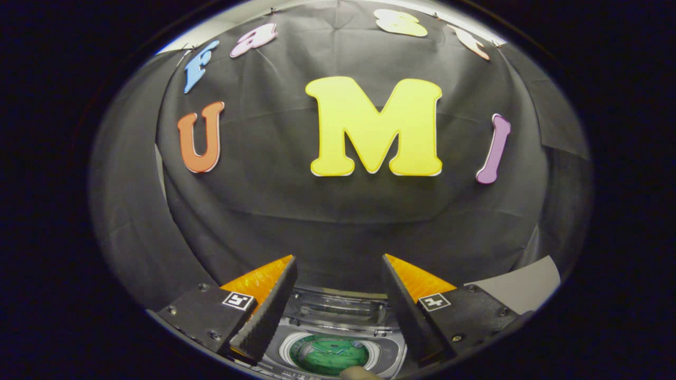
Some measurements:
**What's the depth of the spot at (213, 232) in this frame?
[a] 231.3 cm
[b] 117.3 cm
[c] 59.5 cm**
[c]

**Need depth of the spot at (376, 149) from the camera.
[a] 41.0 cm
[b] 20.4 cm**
[a]

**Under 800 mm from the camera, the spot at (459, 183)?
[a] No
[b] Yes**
[b]

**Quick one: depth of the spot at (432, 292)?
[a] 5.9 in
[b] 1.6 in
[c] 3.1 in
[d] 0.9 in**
[c]

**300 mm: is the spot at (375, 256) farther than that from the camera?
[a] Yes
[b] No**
[a]

